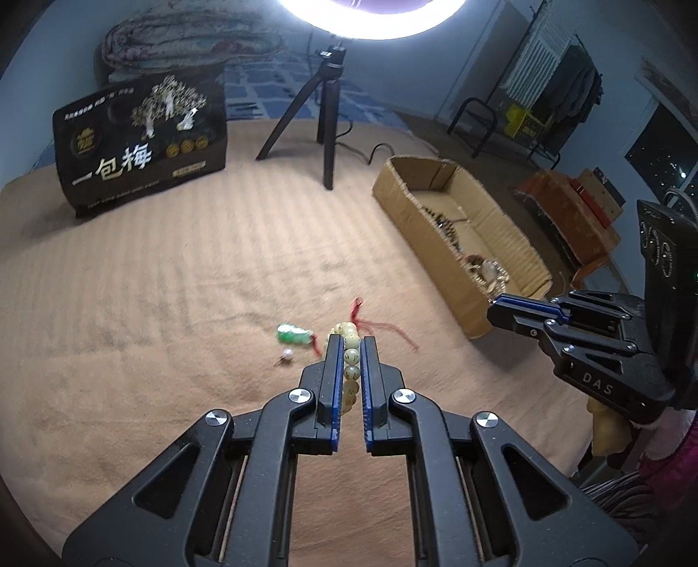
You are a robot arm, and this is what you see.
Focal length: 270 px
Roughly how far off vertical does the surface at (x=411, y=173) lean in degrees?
7
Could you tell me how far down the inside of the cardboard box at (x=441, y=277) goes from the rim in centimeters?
5.7
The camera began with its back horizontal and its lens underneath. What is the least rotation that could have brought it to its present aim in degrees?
38
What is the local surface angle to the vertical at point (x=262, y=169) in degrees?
90
